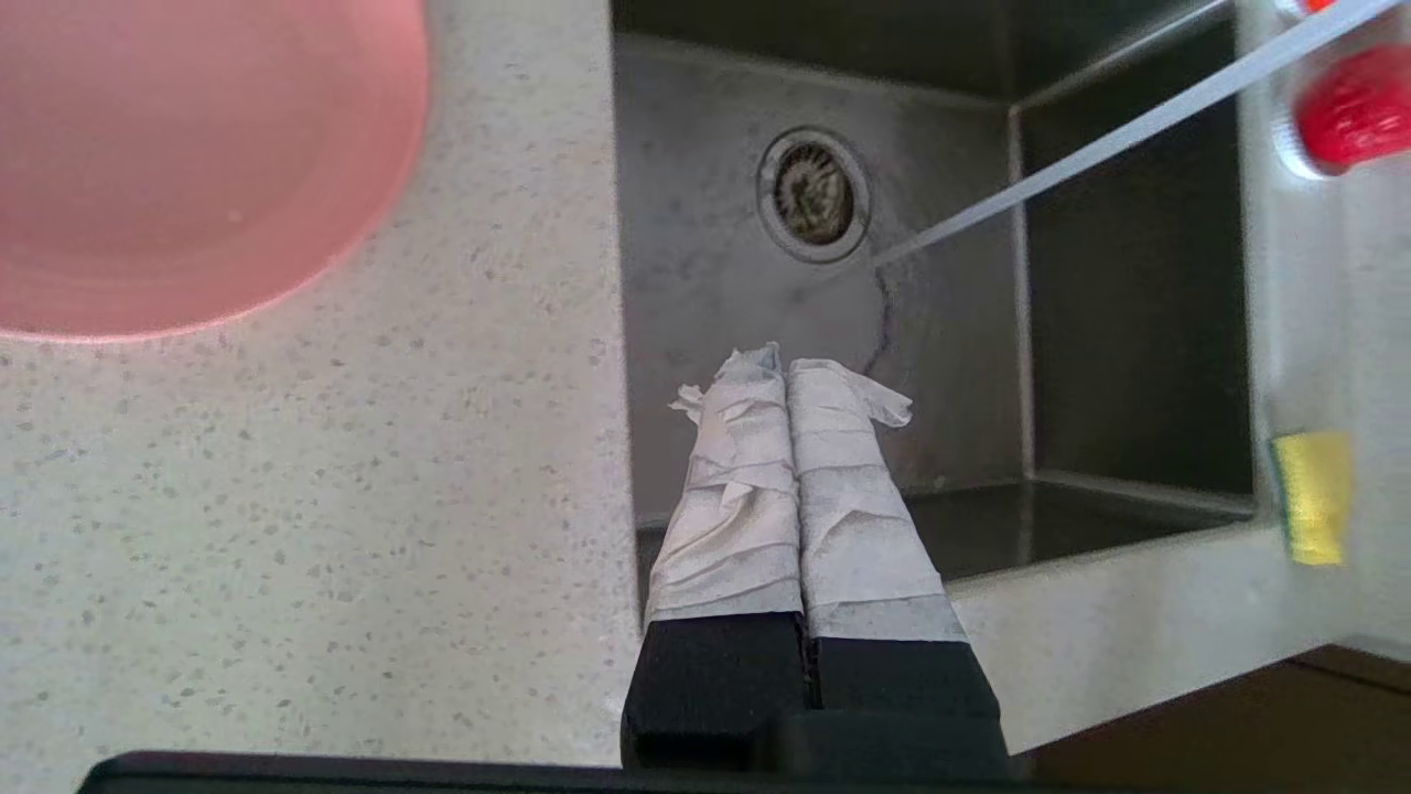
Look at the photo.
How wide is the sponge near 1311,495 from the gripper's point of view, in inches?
2.0

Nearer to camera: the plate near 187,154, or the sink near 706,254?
plate

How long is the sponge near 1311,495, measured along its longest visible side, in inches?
3.8

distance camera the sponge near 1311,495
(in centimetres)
51.3

